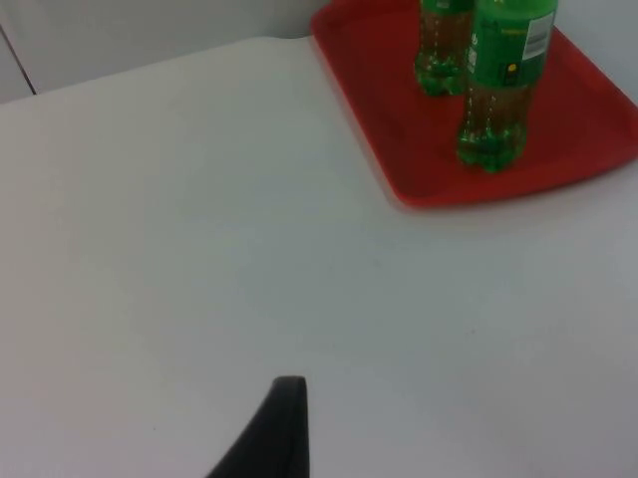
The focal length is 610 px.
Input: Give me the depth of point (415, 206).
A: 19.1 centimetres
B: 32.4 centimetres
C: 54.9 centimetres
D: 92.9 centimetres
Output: C
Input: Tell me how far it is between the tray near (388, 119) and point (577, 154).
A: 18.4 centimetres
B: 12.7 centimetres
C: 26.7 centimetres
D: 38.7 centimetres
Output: A
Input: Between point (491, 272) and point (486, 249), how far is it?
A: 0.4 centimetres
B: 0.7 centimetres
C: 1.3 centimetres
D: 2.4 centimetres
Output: D
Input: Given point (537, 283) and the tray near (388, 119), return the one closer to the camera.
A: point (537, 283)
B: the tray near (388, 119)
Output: A
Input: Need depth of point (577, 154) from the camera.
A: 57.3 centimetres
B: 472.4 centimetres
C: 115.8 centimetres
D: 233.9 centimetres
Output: A
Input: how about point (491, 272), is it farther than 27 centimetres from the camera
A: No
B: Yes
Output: B
